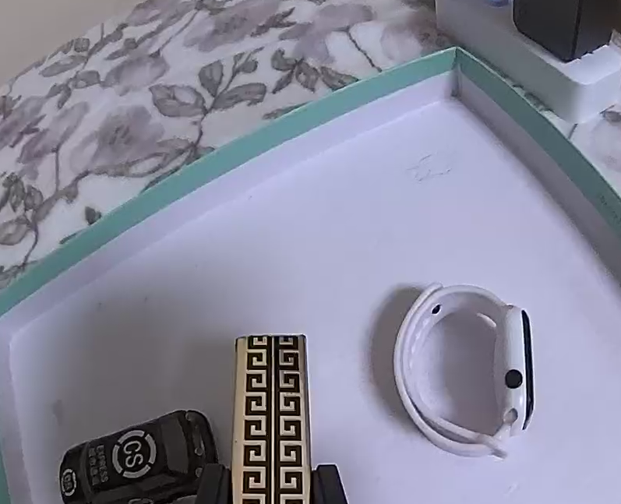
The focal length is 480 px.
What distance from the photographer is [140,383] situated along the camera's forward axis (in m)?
0.197

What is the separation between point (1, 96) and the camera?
404mm

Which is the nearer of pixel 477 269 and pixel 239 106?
pixel 477 269

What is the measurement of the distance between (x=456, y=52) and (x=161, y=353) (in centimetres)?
20.5

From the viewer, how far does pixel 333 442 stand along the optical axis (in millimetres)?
166

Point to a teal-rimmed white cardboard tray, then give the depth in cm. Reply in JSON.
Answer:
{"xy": [599, 194], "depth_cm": 17.2}

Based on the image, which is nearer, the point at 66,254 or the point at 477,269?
the point at 477,269

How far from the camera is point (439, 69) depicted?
0.228m

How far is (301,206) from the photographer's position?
0.225 metres

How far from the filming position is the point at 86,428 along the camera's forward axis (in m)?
0.192

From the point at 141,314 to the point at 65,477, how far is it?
0.084 metres

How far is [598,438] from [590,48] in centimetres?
18.7

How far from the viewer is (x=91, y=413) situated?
0.195 meters

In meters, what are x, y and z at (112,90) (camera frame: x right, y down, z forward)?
(-0.144, -0.129, 0.330)

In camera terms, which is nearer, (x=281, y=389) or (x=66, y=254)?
(x=281, y=389)

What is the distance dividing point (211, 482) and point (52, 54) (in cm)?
47.3

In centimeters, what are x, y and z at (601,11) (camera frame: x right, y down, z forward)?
(14.1, -12.5, 18.2)

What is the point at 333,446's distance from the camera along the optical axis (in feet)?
0.543
